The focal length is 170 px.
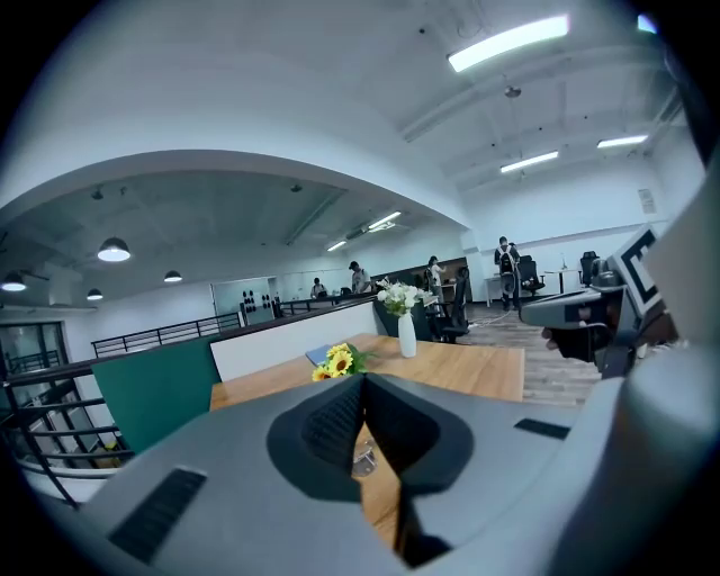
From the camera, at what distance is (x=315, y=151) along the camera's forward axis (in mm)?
1197

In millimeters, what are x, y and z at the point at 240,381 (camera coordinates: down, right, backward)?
(453, -580, -653)

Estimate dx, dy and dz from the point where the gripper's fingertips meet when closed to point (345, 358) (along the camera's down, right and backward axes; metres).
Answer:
(0.158, -0.053, -0.377)

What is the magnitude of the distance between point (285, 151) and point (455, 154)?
346.3 cm

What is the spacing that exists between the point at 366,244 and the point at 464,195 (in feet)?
11.790

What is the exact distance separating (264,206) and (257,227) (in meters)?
1.098

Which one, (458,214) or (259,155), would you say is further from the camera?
(458,214)

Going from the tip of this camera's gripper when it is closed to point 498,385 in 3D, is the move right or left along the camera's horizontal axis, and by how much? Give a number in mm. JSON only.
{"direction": "right", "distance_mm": 409}

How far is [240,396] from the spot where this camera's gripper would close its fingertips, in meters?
0.758

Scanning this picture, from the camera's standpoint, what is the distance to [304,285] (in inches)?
207.06

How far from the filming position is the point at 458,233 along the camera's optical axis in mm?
4289

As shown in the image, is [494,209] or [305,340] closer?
[305,340]

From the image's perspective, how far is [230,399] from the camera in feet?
1.642

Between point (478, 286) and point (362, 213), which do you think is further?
point (362, 213)

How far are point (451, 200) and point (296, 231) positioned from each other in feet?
14.688

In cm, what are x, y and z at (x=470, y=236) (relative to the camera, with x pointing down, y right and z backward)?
(-136.5, 291.9, -394.1)

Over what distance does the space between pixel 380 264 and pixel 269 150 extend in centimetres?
513.8

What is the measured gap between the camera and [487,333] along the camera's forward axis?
2467 millimetres

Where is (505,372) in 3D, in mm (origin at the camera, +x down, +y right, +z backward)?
(283, 482, -427)

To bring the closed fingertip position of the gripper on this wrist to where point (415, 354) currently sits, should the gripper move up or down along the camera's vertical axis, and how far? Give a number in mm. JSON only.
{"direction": "down", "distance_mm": 258}

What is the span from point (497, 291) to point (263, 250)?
6941 millimetres

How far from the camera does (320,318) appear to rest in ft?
3.449

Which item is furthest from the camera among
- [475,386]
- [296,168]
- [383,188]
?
[383,188]

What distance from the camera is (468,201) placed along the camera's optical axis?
383.3 centimetres

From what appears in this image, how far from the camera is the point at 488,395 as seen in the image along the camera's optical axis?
1.193 ft

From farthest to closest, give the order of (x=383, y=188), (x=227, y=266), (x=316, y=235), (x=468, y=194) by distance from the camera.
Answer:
(x=316, y=235) > (x=227, y=266) > (x=468, y=194) > (x=383, y=188)

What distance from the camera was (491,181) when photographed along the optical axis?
3285 millimetres
